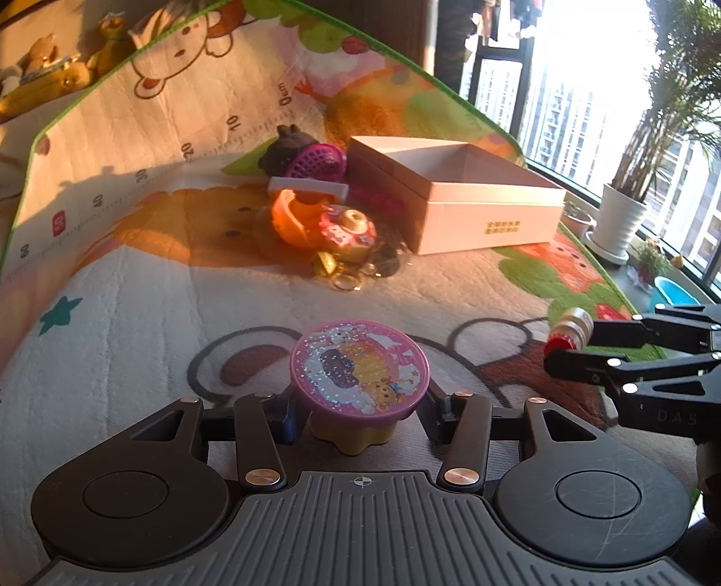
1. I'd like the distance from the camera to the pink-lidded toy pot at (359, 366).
about 12 cm
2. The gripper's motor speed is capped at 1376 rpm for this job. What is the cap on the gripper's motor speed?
1376 rpm
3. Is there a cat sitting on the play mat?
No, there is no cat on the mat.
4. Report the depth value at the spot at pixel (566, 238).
about 38 cm
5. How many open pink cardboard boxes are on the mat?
Just one
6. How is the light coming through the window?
Very bright and overexposed
